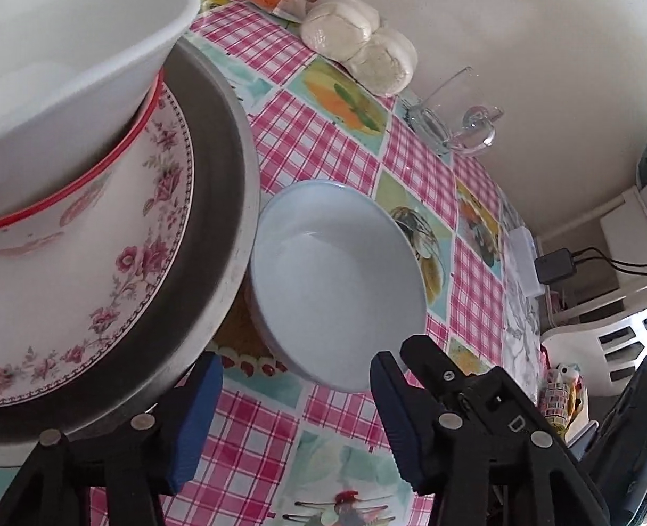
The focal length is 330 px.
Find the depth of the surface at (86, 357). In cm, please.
Estimated at 8.4 cm.

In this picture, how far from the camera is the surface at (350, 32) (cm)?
About 30.9 cm.

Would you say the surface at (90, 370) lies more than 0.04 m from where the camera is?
yes

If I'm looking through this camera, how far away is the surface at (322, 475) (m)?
About 0.170 m.

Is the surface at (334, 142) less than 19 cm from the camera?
no

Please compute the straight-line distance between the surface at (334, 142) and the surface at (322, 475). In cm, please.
roughly 26.8 cm

